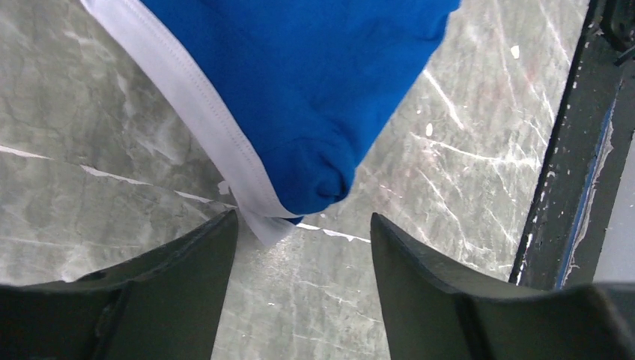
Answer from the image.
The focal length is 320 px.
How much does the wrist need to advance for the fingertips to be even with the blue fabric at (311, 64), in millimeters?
66 millimeters.
